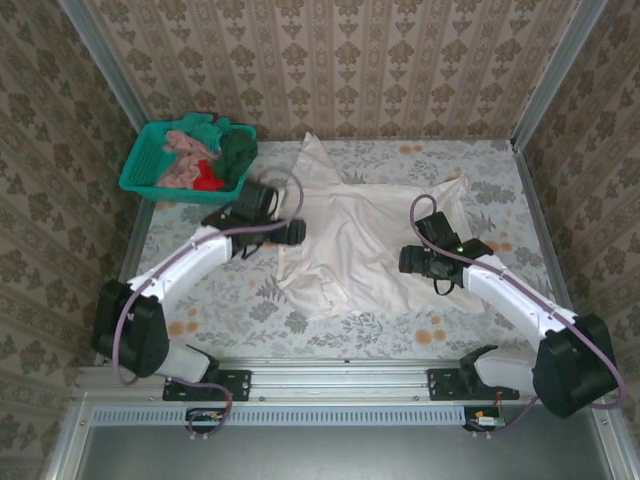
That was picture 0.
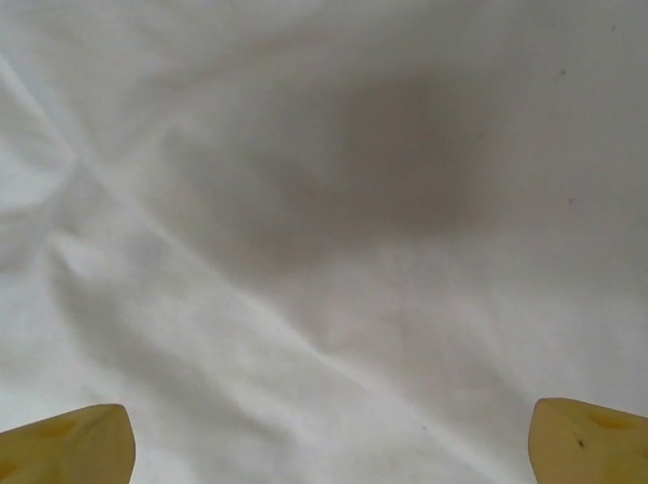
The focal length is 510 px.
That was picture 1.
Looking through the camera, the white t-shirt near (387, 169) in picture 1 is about 175 mm away.
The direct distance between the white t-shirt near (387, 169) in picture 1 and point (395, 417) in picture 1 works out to 87 mm.
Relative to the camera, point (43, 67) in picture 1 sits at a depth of 189 mm.
